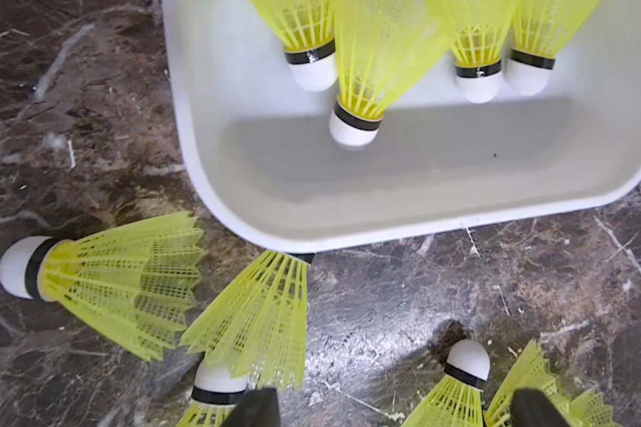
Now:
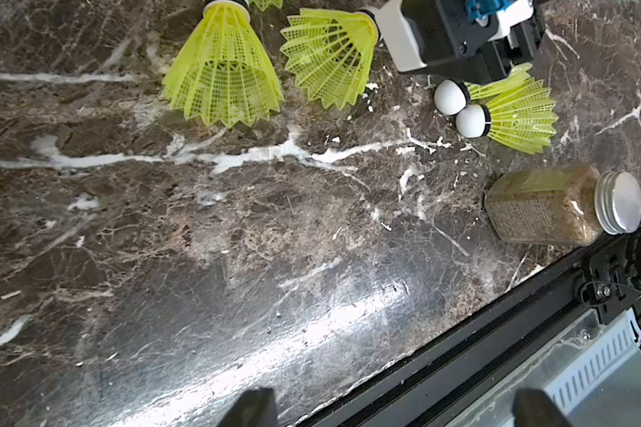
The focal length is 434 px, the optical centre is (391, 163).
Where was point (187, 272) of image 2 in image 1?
out of view
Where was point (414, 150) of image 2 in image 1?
out of view
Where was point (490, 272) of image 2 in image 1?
out of view
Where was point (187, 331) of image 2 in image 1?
out of view
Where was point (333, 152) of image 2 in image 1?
out of view
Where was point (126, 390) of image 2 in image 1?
out of view
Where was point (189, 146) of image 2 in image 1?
out of view
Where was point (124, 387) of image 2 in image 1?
out of view
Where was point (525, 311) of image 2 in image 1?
out of view
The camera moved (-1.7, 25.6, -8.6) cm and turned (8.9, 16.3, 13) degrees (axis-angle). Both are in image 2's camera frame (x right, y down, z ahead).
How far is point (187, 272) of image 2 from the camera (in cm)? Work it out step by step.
Same point in image 1: out of view, so can't triangulate
Depth by eye ~ 25.2 cm
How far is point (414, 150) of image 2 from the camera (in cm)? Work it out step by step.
Same point in image 1: out of view, so can't triangulate
Depth by eye ~ 35.4 cm
